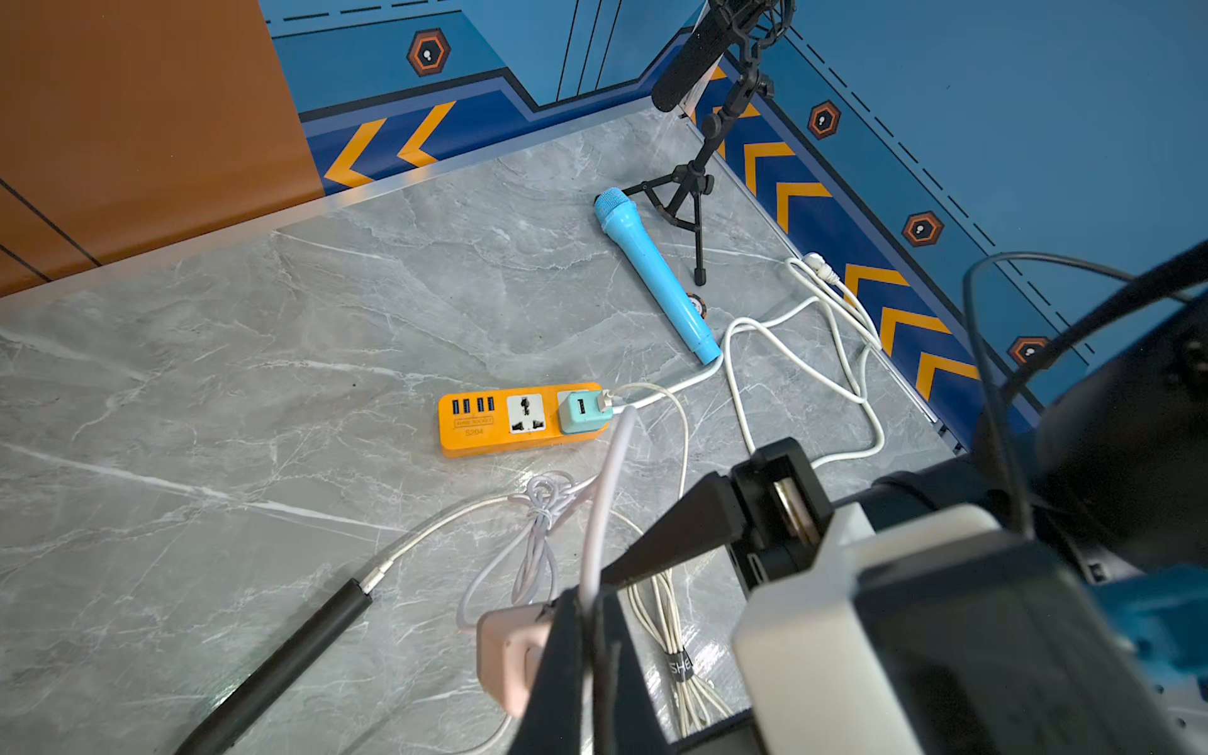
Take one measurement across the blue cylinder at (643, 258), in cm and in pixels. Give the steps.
Real span ≈ 23.2 cm
Edges: (604, 192), (707, 364)
Span in the image = √((707 − 604)² + (364 − 192)²) = 200 px
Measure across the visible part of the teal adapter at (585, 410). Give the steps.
Real span ≈ 4.8 cm
Edges: (558, 414), (611, 408)
Span in the image = √((611 − 558)² + (414 − 408)²) = 53 px
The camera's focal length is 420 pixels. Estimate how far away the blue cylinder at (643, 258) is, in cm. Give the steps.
Depth = focal length × real span / span in the image = 420 × 23.2 / 200 = 48.7 cm
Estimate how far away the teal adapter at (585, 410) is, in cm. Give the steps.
Depth = focal length × real span / span in the image = 420 × 4.8 / 53 = 38.0 cm
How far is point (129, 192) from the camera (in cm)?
36.0
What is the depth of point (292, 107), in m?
0.390
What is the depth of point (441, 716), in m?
0.326
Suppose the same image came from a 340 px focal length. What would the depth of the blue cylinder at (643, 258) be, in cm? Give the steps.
Depth = focal length × real span / span in the image = 340 × 23.2 / 200 = 39.4 cm
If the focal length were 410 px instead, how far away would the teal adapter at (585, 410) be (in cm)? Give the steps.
Depth = focal length × real span / span in the image = 410 × 4.8 / 53 = 37.1 cm
